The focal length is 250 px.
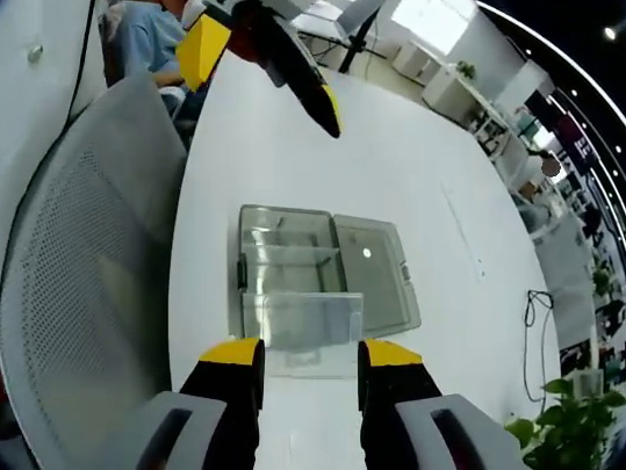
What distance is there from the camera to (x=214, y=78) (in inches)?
17.91

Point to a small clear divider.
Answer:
[307,320]

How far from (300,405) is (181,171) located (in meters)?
0.361

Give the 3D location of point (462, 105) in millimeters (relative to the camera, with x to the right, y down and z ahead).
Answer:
(2433, -2092, 3017)

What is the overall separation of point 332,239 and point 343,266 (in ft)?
0.133

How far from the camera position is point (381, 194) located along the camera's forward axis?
1.466 feet

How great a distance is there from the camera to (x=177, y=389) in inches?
7.44

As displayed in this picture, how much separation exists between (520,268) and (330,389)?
73.1 centimetres

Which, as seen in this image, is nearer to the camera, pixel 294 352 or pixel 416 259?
pixel 294 352

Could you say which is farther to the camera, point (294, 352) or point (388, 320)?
point (388, 320)

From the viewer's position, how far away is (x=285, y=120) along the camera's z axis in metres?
0.455

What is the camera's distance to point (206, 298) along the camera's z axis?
0.251 metres

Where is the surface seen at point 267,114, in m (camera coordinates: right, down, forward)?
(-0.091, -0.243, 0.446)

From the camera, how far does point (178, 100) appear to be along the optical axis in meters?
0.664

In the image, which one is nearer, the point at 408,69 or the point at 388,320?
the point at 388,320

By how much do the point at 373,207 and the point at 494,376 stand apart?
444 millimetres

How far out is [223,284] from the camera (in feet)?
0.876

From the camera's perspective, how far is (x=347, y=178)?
43.4cm
